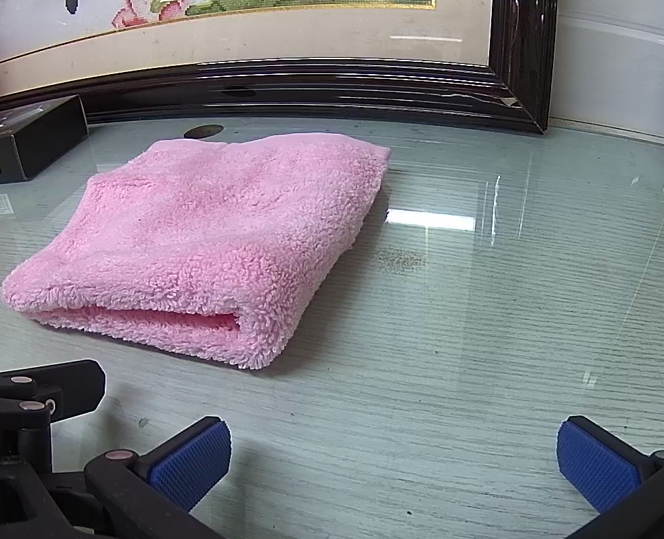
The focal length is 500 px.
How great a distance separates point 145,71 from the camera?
44.6 centimetres

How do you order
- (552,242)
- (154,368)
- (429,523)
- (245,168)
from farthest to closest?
(245,168) > (552,242) > (154,368) > (429,523)

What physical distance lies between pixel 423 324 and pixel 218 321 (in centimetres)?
8.0

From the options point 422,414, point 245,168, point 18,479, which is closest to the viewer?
point 18,479

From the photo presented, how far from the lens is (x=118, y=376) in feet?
0.620

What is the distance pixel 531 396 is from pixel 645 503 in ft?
0.345

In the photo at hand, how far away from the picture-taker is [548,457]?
5.67 inches

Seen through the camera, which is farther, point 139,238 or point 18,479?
point 139,238

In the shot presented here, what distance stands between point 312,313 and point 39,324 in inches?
5.43

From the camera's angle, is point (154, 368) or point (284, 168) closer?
point (154, 368)

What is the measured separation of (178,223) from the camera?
221mm

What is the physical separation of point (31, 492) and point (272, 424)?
4.08 inches

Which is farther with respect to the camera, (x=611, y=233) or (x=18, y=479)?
(x=611, y=233)

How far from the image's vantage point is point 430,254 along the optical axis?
9.41 inches

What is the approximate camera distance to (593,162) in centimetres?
32.4

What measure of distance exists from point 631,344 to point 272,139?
8.98 inches

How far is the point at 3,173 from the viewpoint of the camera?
0.382 metres

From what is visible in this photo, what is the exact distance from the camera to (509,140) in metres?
0.353

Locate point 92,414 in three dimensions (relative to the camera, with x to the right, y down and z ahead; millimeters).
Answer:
(-93, 53, 173)

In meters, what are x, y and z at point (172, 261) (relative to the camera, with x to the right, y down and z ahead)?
(-0.057, -0.004, 0.175)

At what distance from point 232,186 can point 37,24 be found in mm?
445

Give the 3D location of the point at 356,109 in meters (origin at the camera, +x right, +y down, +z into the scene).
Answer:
(0.017, -0.128, 0.394)

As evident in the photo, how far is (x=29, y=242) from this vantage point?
0.289 metres
